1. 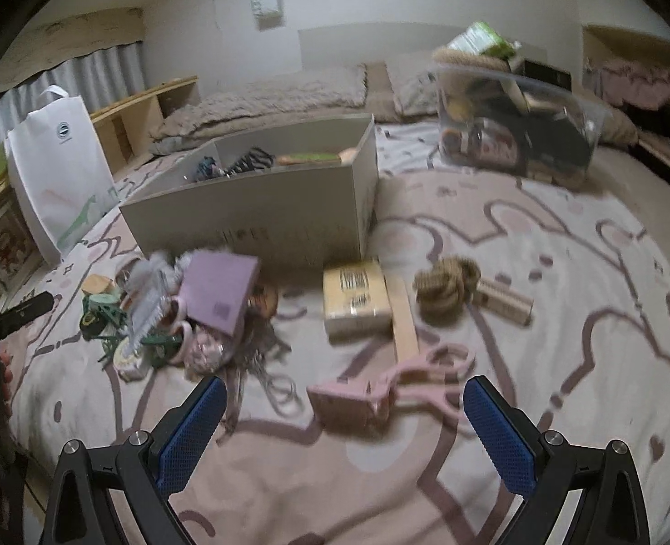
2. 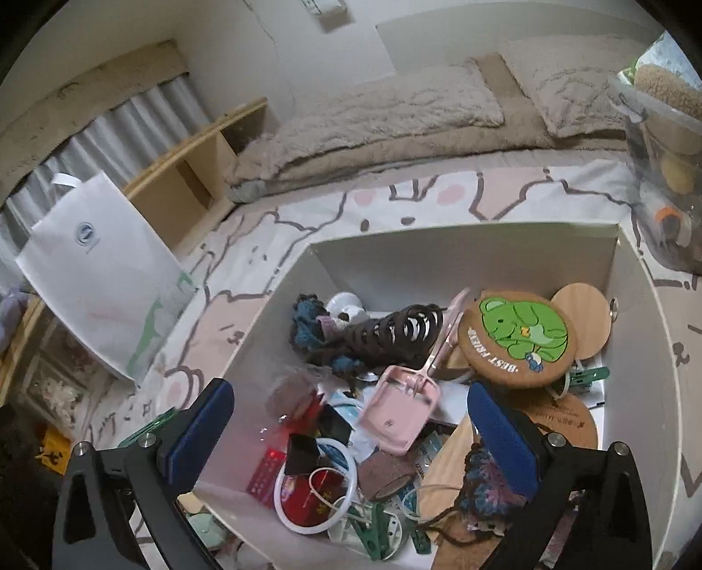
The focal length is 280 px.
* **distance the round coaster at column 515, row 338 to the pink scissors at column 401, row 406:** 98 millimetres
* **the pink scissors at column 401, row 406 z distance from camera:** 189 millimetres
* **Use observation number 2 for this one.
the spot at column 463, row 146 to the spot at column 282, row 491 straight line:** 674 millimetres
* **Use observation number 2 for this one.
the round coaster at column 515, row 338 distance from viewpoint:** 171 millimetres
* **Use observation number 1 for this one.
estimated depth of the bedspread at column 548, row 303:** 217 millimetres
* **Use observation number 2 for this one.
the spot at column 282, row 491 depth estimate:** 179 millimetres
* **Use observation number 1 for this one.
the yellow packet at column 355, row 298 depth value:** 225 millimetres
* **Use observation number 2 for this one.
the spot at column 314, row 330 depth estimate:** 259 millimetres
